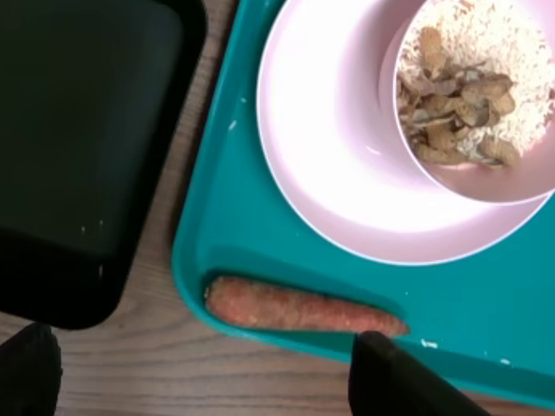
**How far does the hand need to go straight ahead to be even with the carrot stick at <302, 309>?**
About 15.8 centimetres

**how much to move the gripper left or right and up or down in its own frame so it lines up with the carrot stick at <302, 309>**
Right by 5.4 centimetres, then down by 12.8 centimetres

